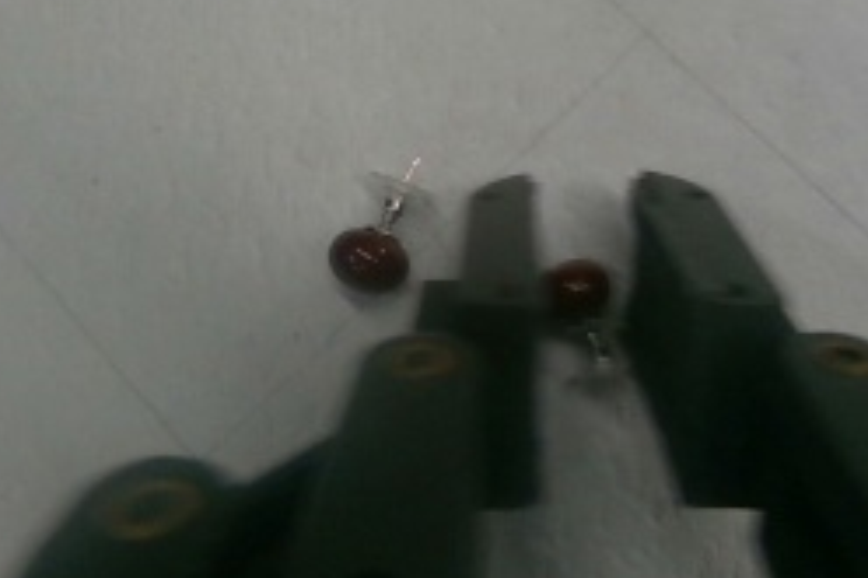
Find the true width of the small dark red bead near (365, 253). No need to be exact.

Approximately 11 millimeters

depth from camera for the small dark red bead near (365, 253)
No need to be exact.

Approximately 107 millimeters

